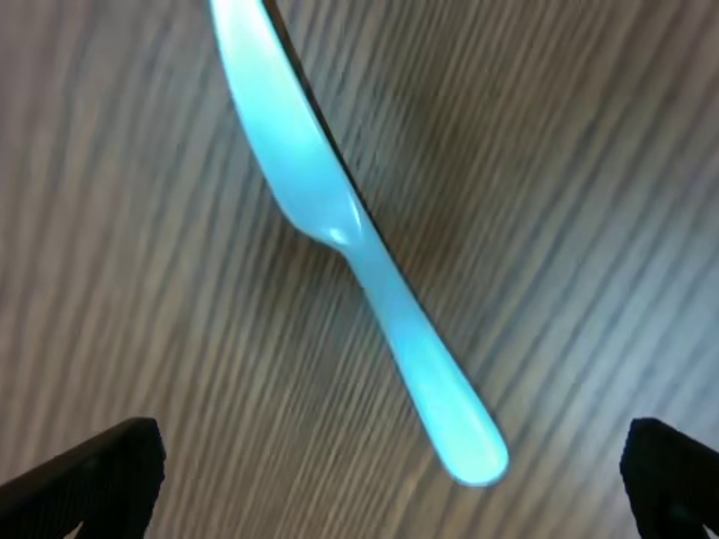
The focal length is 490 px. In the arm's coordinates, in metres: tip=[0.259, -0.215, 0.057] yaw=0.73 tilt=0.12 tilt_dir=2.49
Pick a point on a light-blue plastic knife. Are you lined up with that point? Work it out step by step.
Light-blue plastic knife: at (397, 322)
Going straight down, the gripper lands at: (390, 312)
Error right in the picture ≈ 0.002 m
Error up in the picture ≈ -0.003 m
Picture right, in the arm's axes = (cos(yaw), sin(yaw)) = (cos(0.73), sin(0.73)) = (0.745, 0.667)
Picture up, in the arm's axes = (-sin(yaw), cos(yaw)) = (-0.667, 0.745)
Move = error right × picture right + error up × picture up = 0.002 × (0.745, 0.667) + (-0.003) × (-0.667, 0.745) = (0.003, -0.001) m
Goal = tip + move = (0.259, -0.215) + (0.003, -0.001) = (0.262, -0.216) m
Distance to move = √(0.003² + (-0.001)²) = 0.003 m
Lined up (within 0.02 m)? 0.003 < 0.02, so yes
